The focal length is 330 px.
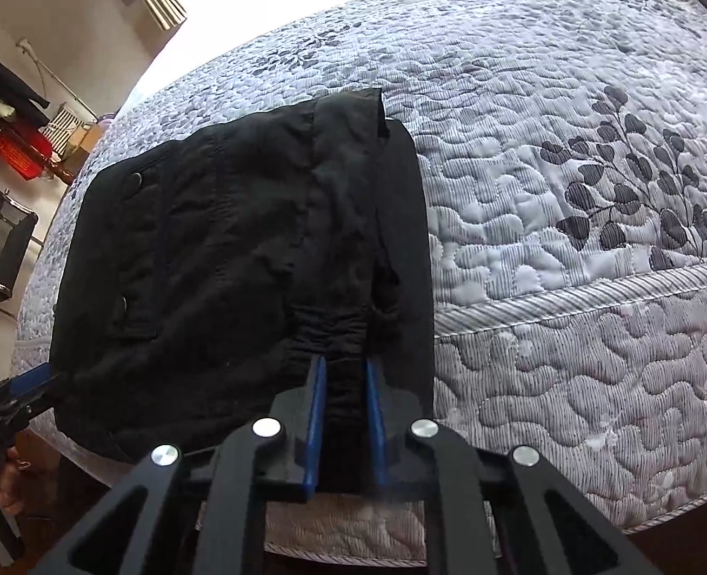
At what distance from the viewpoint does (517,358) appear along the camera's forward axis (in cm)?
16.2

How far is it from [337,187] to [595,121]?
0.214 m

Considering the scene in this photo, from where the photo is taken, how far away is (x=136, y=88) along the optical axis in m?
0.764

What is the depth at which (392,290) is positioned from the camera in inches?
6.10

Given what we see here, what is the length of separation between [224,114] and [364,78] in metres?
0.205

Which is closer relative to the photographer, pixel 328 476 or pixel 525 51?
pixel 328 476

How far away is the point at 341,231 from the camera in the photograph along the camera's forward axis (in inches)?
5.46

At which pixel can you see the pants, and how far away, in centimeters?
[237,255], 14.8 centimeters

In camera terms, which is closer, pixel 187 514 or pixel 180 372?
pixel 187 514

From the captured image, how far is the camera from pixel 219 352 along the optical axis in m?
0.143

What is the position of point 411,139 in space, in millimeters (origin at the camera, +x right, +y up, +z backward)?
(40, 101, -208)

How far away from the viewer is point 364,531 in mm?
152

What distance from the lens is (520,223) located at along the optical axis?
187 millimetres

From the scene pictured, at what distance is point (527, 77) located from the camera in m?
0.217

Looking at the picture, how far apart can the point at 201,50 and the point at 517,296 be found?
96.4cm

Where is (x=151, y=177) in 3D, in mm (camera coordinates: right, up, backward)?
(-131, 71, -177)

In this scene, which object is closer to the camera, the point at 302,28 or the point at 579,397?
the point at 579,397

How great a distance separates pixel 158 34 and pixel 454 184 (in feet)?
8.029
